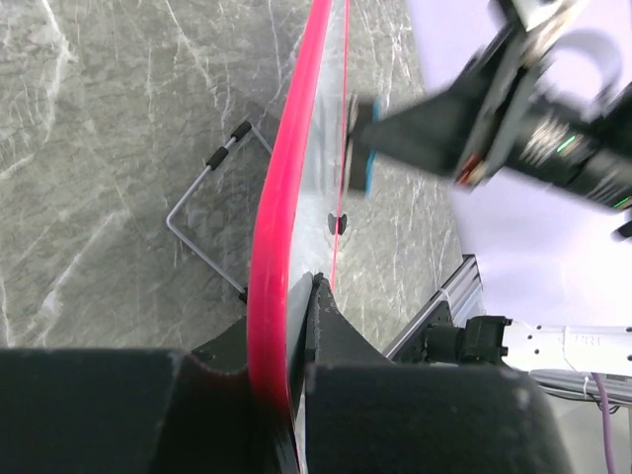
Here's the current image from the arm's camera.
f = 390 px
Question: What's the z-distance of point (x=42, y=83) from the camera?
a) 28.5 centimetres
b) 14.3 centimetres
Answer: a

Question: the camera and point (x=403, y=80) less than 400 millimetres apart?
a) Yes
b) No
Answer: b

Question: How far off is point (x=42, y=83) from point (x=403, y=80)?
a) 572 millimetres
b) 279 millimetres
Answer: a

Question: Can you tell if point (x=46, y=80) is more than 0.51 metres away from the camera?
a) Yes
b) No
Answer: b

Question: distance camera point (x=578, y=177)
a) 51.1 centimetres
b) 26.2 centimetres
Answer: b

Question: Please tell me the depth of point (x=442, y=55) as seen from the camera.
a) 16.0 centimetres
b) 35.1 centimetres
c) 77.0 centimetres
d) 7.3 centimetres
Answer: c

